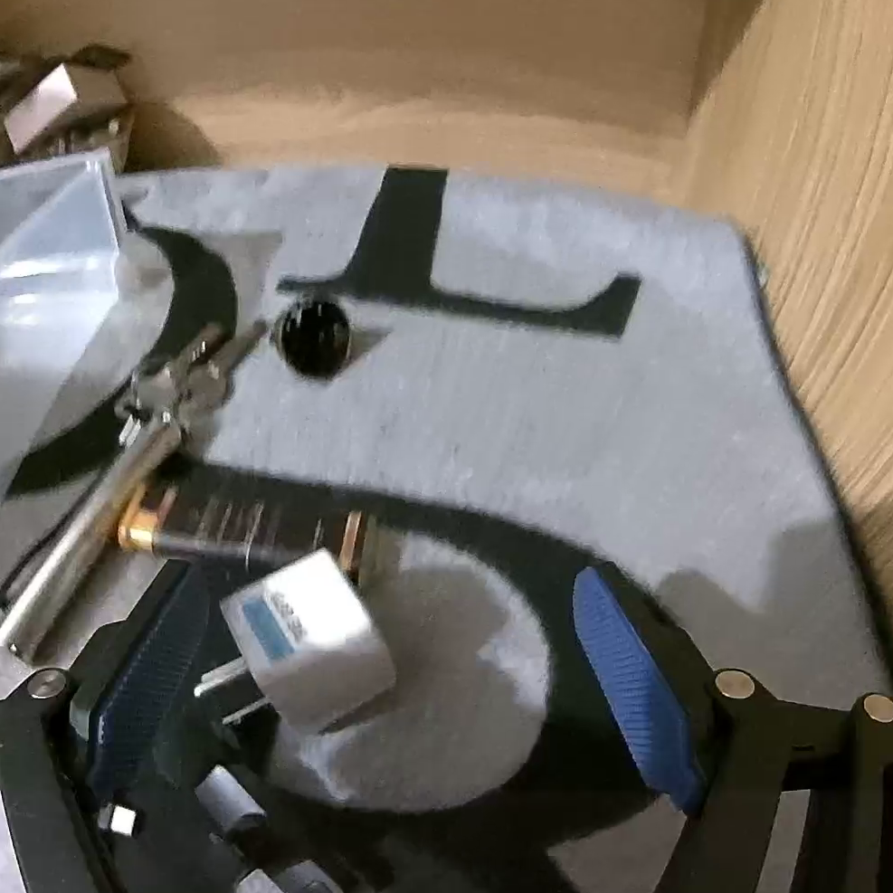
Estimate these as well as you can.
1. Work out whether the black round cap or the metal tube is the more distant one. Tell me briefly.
The black round cap is more distant.
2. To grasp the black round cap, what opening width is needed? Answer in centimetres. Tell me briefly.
The black round cap: about 3.1 centimeters.
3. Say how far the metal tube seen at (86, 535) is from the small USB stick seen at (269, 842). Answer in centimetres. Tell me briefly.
Around 10.8 centimeters.
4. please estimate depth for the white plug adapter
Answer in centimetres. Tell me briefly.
Depth: 11.0 centimeters.
